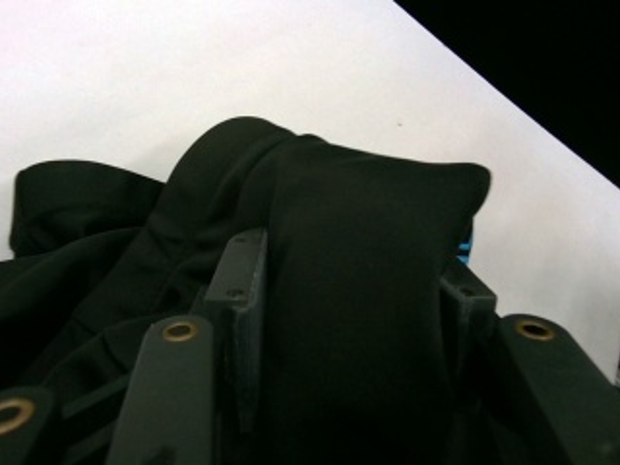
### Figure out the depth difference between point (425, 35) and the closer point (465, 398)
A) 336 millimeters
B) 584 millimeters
A

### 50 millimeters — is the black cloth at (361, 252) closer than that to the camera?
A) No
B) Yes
A

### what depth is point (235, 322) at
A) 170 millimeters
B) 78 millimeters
B

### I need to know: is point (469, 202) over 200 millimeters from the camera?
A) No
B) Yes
A

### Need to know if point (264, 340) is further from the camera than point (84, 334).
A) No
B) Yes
A

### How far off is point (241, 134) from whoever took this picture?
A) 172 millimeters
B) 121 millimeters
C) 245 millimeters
A

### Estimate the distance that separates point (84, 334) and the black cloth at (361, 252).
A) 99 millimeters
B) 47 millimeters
A

